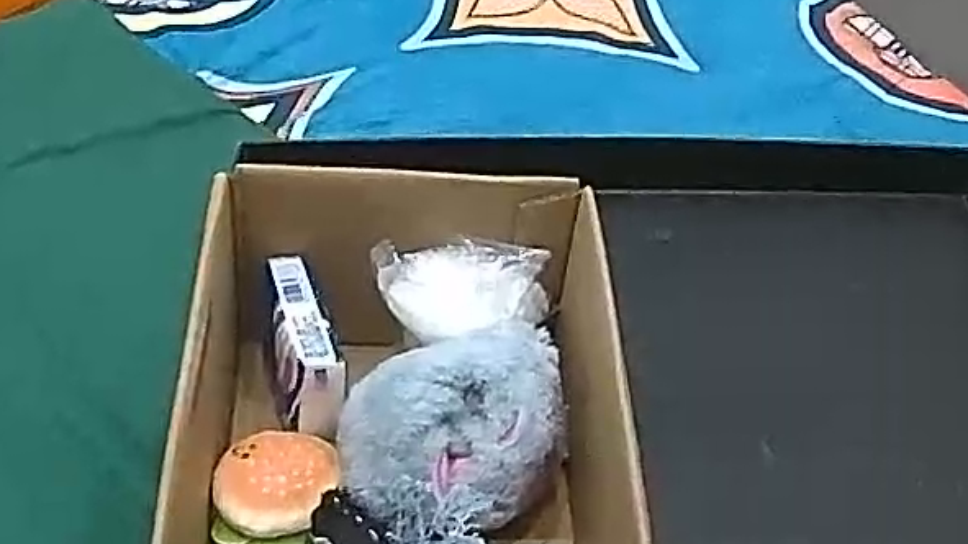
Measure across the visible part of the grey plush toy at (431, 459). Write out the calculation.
True span ≈ 7.8 cm
Opposite edges: (342, 474), (563, 437)
Span in pixels = √((563 - 342)² + (474 - 437)²) = 224 px
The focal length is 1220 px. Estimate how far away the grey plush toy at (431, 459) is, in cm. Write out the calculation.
Distance = focal length · true span / span in pixels = 1220 · 7.8 / 224 = 42.5 cm
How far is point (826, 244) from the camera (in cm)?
56.6
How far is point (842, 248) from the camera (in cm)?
56.5
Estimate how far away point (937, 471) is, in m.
0.47
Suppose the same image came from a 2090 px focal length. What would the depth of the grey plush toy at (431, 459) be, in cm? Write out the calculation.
Distance = focal length · true span / span in pixels = 2090 · 7.8 / 224 = 72.8 cm
